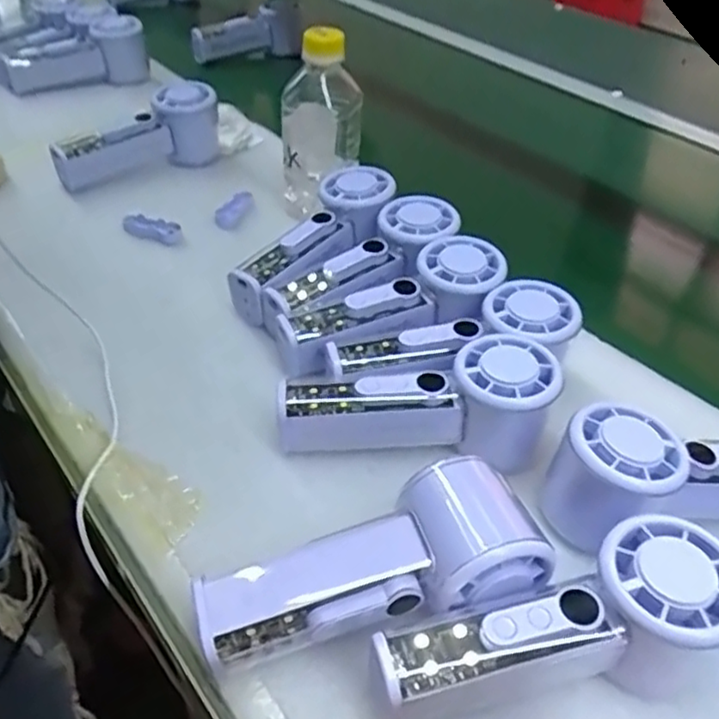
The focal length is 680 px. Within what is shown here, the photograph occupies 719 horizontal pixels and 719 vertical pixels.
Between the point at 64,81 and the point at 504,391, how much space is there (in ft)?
2.291

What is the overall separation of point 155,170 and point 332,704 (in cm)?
51.3

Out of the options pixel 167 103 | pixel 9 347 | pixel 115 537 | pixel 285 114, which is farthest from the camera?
pixel 167 103

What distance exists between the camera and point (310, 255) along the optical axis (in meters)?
0.480

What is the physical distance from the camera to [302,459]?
0.377 meters

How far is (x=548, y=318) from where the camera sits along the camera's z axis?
15.81 inches

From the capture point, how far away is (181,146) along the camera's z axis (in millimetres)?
629

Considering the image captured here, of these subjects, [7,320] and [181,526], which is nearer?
[181,526]

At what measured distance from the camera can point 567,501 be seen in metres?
0.345

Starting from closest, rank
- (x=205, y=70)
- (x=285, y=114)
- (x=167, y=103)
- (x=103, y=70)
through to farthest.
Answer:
(x=285, y=114) < (x=167, y=103) < (x=103, y=70) < (x=205, y=70)

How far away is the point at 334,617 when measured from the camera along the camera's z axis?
28.3cm

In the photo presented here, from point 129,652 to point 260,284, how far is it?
2.435ft

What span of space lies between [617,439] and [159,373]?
467 millimetres

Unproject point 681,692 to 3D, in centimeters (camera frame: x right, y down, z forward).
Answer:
(14.0, 14.5, 29.4)

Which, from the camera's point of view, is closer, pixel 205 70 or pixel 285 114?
pixel 285 114

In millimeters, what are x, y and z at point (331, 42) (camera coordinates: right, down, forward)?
(-20, -232, 494)

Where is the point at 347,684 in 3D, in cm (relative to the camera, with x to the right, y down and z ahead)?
(-0.5, 13.7, 28.6)

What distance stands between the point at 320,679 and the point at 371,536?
0.063m

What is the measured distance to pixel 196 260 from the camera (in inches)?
22.22

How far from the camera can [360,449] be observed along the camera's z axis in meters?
0.381

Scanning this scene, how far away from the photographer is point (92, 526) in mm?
366

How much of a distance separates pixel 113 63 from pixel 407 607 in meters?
0.684
